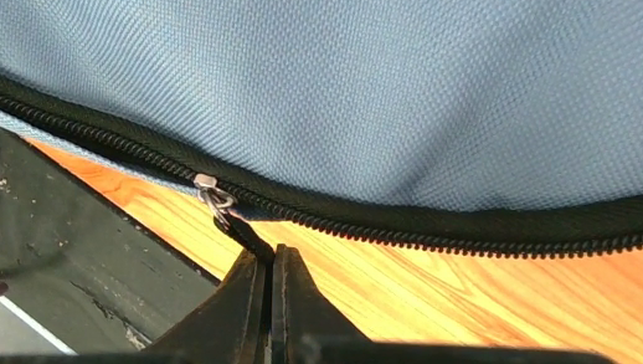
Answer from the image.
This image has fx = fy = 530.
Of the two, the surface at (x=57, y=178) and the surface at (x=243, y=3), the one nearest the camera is the surface at (x=243, y=3).
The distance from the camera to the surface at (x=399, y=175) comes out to 139 mm.
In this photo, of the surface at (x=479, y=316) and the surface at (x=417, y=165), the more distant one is the surface at (x=479, y=316).
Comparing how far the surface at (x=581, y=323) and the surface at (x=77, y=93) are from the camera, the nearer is the surface at (x=77, y=93).
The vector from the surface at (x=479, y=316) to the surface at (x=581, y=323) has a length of 34 mm.
